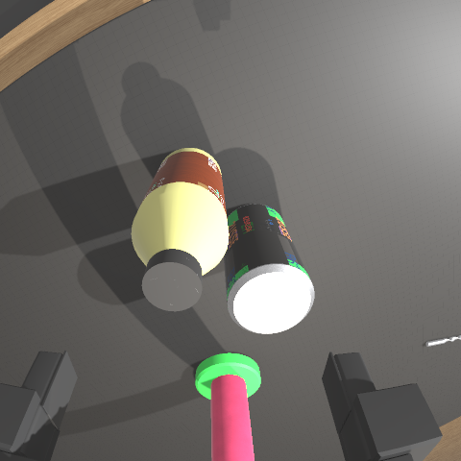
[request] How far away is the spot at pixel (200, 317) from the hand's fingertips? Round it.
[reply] 12 in
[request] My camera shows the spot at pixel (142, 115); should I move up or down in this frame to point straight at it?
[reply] up
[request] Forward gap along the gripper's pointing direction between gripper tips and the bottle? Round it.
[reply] 4 in
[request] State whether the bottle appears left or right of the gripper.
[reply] left
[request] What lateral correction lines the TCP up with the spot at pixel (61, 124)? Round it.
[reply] 6 in left
